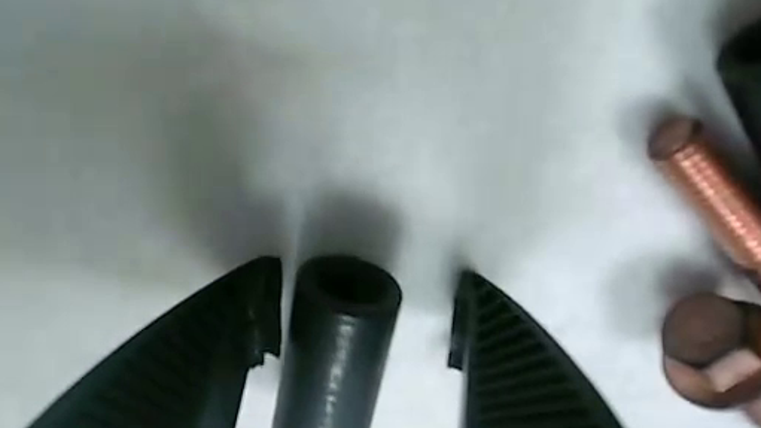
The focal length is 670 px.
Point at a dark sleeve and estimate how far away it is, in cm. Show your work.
Pixel: (338, 364)
Opposite edges: (283, 355), (383, 372)
Apparent span = sqrt((383 - 283)^2 + (372 - 355)^2) = 101 px
Actual span ≈ 1.9 cm
Distance = focal length * actual span / apparent span = 670 * 1.9 / 101 = 12.6 cm
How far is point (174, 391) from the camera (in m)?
0.096
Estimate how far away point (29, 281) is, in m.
0.130
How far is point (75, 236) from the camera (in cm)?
12.6
